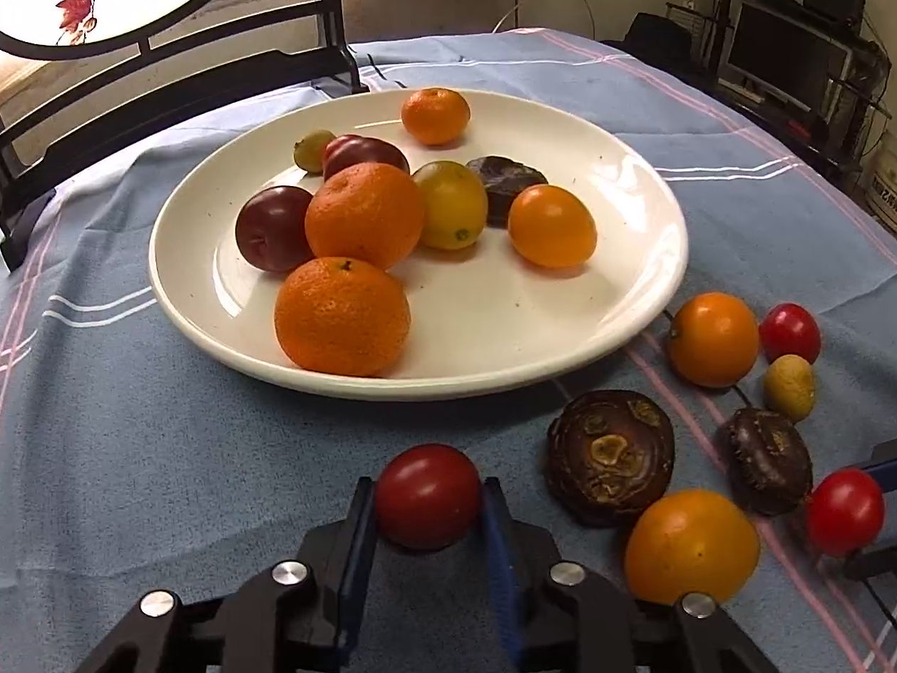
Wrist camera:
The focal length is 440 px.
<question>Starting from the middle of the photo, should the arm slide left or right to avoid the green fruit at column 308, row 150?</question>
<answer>right</answer>
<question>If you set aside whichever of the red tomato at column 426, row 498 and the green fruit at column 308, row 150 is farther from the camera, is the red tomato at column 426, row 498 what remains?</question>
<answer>yes</answer>
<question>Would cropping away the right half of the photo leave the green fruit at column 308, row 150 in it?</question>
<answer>yes</answer>
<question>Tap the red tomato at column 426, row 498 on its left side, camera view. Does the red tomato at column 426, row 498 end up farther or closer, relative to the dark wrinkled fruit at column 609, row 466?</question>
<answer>closer</answer>
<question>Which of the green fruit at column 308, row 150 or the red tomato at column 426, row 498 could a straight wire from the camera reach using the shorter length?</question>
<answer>the red tomato</answer>
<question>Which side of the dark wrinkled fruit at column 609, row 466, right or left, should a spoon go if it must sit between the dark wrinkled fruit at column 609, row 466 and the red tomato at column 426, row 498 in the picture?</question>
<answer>left</answer>
